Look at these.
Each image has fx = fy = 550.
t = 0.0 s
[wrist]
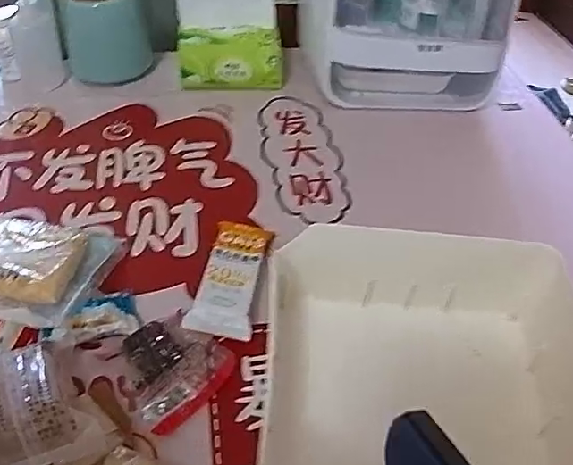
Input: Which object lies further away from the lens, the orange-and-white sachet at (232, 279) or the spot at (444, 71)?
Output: spot at (444, 71)
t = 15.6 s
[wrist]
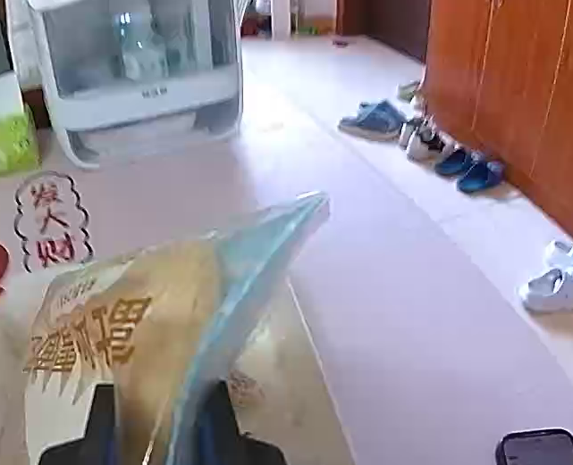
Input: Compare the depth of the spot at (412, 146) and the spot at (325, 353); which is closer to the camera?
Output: spot at (325, 353)
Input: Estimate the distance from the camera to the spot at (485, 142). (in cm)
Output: 209.9
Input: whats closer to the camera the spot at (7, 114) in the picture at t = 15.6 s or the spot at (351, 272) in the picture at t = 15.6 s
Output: spot at (351, 272) in the picture at t = 15.6 s
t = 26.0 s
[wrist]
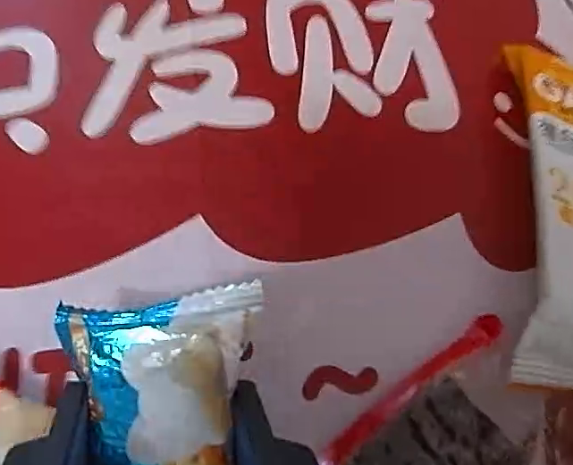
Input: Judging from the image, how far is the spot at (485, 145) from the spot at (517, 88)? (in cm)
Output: 3.5
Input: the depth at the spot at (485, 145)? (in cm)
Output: 18.0
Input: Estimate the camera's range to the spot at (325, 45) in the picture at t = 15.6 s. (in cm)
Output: 314.1
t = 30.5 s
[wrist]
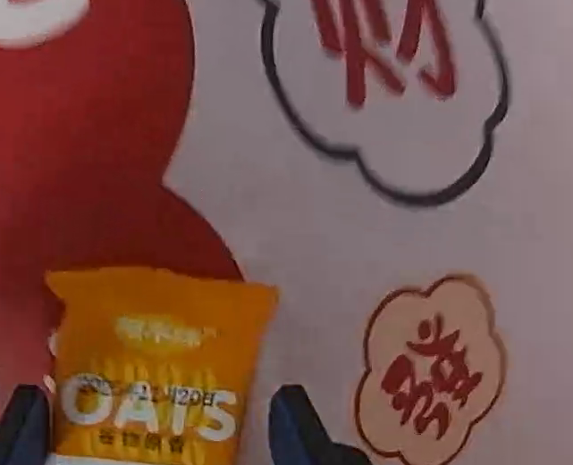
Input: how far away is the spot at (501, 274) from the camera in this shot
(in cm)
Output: 15.3
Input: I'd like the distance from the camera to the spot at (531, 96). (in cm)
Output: 15.6
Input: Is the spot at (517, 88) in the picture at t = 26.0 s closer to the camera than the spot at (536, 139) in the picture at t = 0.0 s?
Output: yes
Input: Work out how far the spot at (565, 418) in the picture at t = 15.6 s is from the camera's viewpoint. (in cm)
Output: 41.7
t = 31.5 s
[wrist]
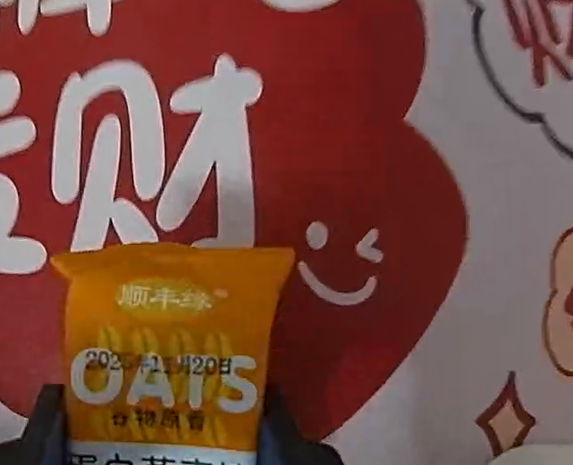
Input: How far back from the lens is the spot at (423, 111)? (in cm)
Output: 17.1
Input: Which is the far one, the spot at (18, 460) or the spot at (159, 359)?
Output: spot at (159, 359)
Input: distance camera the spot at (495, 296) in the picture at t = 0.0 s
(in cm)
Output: 45.1
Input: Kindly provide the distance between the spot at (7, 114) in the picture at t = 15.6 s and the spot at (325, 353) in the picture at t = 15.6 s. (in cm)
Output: 52.3
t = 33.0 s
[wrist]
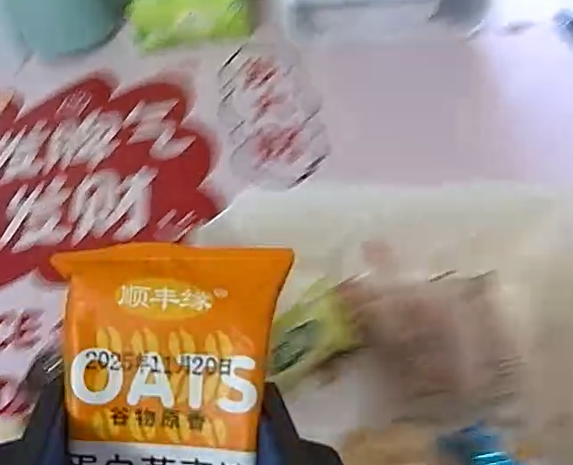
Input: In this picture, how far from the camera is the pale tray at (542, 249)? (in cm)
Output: 34.8
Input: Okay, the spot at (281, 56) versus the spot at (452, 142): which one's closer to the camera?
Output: spot at (452, 142)
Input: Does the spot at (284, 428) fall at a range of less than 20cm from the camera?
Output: yes
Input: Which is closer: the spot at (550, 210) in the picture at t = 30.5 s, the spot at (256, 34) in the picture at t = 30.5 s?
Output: spot at (256, 34) in the picture at t = 30.5 s
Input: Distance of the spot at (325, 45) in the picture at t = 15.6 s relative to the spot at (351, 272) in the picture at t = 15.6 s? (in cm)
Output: 284.3
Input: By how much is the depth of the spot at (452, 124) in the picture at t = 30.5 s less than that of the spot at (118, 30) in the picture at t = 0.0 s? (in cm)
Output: 47.1
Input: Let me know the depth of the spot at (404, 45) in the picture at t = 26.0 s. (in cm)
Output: 19.9
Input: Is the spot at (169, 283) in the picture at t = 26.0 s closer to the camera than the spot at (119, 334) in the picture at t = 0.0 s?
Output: yes
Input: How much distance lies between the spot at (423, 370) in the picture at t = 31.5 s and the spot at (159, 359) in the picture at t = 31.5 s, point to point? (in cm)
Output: 8.8
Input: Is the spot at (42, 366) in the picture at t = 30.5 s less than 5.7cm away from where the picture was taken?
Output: no
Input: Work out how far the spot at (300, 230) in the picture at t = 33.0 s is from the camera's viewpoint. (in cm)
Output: 35.9
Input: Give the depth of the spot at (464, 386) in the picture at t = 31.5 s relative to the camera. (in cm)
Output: 15.6
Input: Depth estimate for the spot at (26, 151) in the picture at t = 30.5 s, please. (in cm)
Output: 12.2
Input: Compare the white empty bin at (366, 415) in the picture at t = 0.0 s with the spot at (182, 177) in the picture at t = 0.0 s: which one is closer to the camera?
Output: white empty bin at (366, 415) in the picture at t = 0.0 s
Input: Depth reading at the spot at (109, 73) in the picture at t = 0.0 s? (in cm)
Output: 65.7
